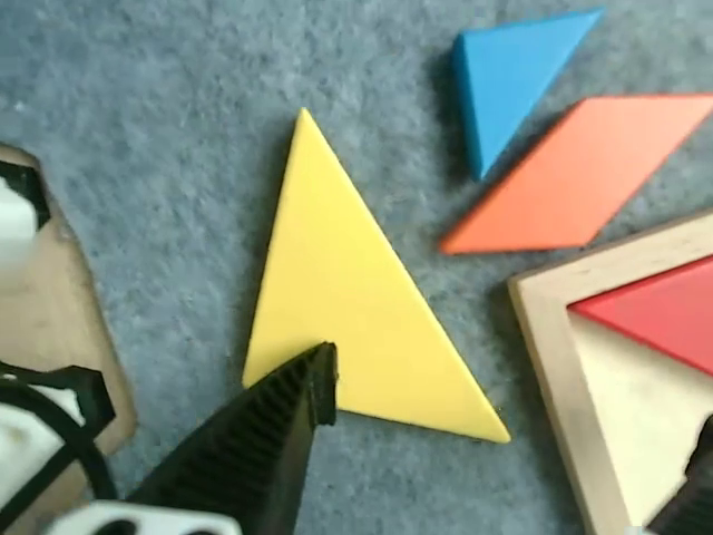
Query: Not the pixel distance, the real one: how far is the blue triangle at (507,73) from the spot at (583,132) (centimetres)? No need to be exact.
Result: about 2 centimeters
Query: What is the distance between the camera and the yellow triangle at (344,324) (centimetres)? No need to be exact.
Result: about 12 centimeters
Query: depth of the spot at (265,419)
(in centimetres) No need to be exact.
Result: about 10 centimeters
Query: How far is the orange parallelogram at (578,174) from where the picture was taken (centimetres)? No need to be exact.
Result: about 11 centimeters
